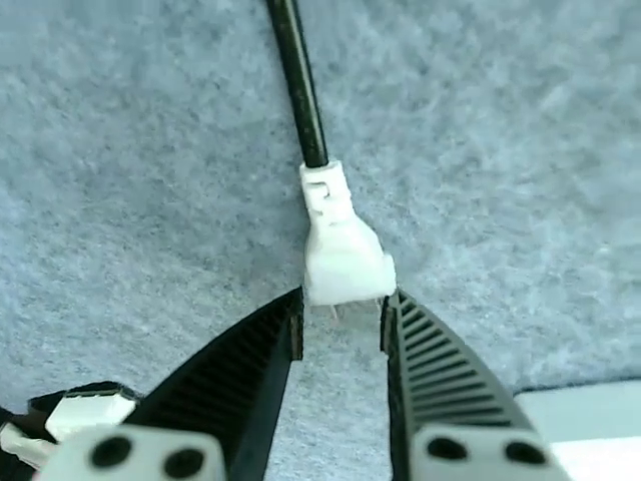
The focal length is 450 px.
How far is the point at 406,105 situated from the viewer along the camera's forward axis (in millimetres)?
91

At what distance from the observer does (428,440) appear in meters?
0.076

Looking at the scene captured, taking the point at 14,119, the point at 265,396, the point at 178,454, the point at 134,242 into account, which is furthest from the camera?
the point at 134,242

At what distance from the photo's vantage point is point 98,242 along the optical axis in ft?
0.473

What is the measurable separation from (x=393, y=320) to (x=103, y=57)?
0.298 feet

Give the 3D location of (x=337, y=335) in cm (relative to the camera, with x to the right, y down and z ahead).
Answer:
(0.5, 3.1, 14.8)

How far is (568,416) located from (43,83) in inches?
6.65

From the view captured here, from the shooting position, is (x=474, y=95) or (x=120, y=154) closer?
(x=474, y=95)

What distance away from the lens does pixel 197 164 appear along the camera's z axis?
0.373 feet

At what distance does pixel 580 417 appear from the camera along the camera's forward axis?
134 mm

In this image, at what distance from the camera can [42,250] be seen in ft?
0.503

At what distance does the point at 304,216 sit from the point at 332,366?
0.223 ft

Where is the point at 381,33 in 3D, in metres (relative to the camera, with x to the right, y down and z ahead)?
(0.011, -0.038, 0.083)

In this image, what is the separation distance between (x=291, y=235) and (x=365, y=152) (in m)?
0.034

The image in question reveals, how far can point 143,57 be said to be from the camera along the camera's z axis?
97mm

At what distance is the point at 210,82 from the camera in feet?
0.319

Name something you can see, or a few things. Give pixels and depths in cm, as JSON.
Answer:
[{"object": "white plug", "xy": [344, 250], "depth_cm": 11.3}]

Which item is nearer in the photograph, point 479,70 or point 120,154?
point 479,70
